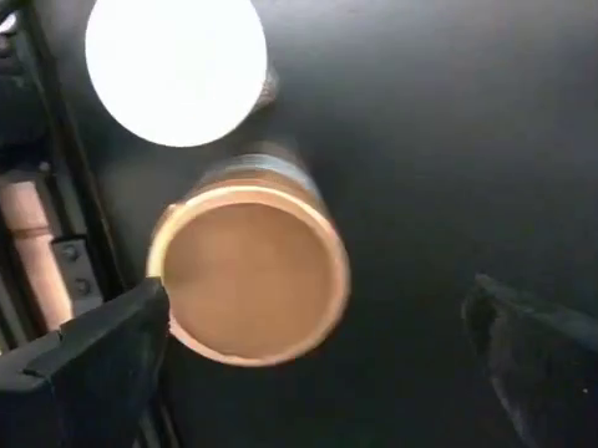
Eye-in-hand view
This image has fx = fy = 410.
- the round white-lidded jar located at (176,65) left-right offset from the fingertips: left: 1.4 in
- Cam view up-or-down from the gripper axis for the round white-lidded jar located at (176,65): up
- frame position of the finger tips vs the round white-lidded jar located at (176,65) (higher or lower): lower
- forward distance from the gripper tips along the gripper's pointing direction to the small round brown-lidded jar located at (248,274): 0.4 in
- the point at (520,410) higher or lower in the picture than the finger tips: lower
